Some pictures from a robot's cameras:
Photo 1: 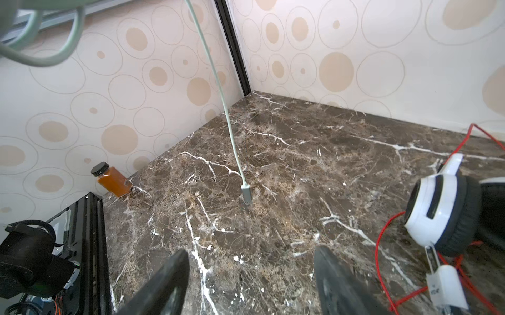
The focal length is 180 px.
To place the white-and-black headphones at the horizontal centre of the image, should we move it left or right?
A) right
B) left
B)
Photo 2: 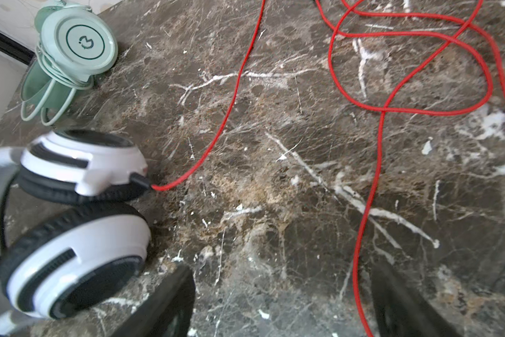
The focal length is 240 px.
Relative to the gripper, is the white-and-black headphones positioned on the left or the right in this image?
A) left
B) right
A)
